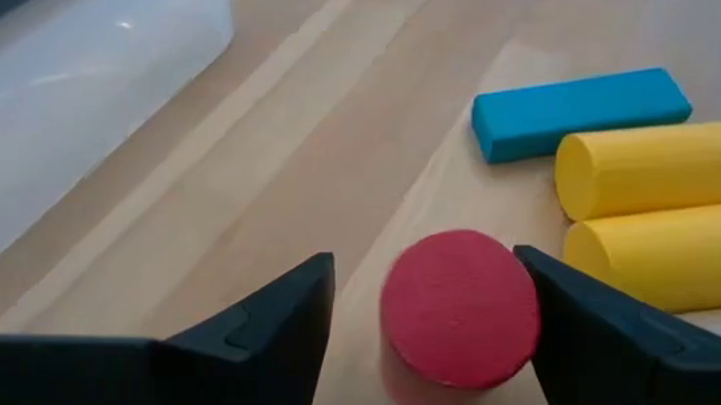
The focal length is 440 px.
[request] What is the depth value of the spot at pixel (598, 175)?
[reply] ~13.1 cm
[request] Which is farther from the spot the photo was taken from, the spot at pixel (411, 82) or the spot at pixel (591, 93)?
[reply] the spot at pixel (411, 82)
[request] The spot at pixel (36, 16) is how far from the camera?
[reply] ~22.9 cm
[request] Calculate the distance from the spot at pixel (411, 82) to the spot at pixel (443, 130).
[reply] ~3.0 cm
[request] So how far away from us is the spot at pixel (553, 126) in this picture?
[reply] ~15.7 cm
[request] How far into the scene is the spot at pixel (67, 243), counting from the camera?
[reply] ~16.2 cm
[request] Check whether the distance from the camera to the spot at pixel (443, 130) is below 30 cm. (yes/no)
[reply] yes
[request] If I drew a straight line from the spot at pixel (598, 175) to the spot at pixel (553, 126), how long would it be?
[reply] ~3.3 cm
